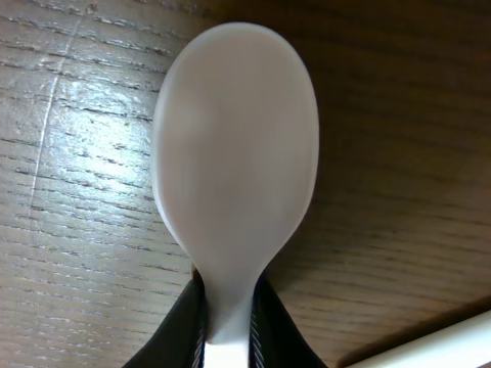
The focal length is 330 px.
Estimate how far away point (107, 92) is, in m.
0.07
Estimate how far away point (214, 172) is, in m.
0.07
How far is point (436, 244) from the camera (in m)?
0.08
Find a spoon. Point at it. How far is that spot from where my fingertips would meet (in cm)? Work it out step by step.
Where the fingertips would meet: pixel (225, 304), depth: about 9.5 cm
Spoon: pixel (234, 129), depth: about 6.2 cm
Ahead = object depth - fingertip depth = 6.2 - 9.5 = -3.3 cm
Right of the fingertips: about 0.2 cm
Down from the fingertips: about -4.5 cm
Straight-line distance = sqrt(ahead^2 + right^2 + down^2) = sqrt((-3.3)^2 + 0.2^2 + (-4.5)^2) = 5.6 cm
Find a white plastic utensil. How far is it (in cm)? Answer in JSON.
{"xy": [466, 346], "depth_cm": 9.6}
